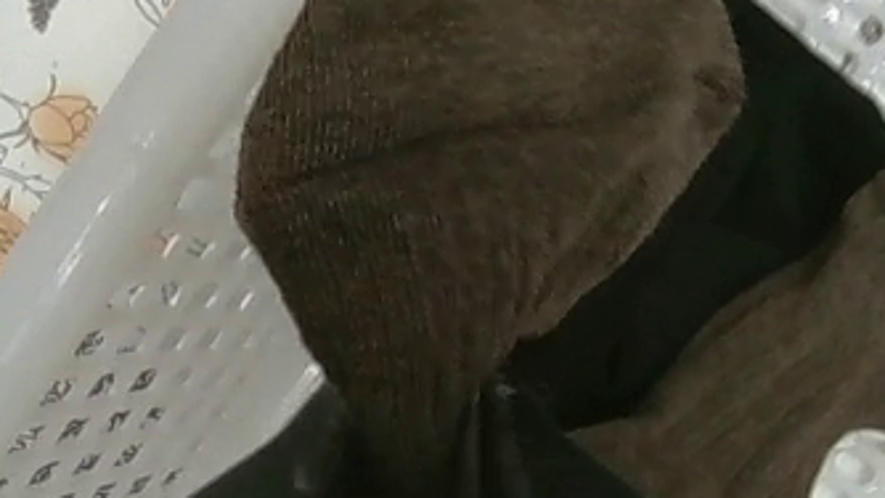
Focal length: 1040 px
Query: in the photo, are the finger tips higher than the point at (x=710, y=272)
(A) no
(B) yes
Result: A
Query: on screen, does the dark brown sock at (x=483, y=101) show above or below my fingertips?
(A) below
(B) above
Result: B
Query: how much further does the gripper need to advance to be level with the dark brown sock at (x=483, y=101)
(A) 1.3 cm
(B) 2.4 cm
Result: A
